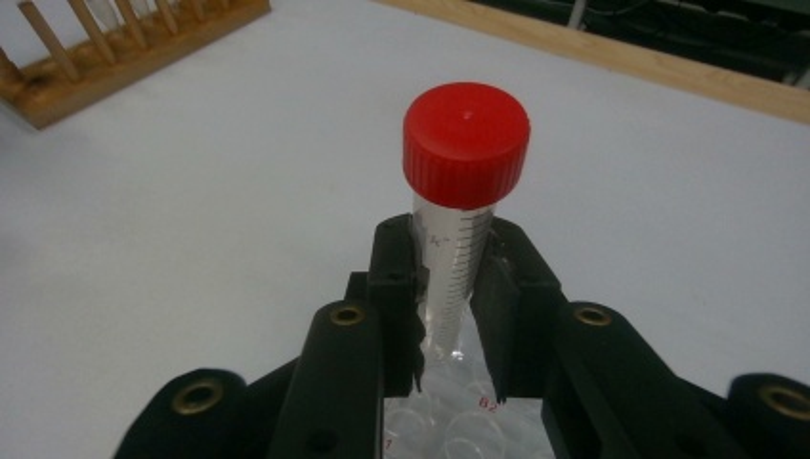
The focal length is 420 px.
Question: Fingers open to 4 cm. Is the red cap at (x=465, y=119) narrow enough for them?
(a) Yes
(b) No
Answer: a

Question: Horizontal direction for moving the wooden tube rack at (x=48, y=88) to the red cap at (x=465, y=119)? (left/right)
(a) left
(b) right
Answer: b

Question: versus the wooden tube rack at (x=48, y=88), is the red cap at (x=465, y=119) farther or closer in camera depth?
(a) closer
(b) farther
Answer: a

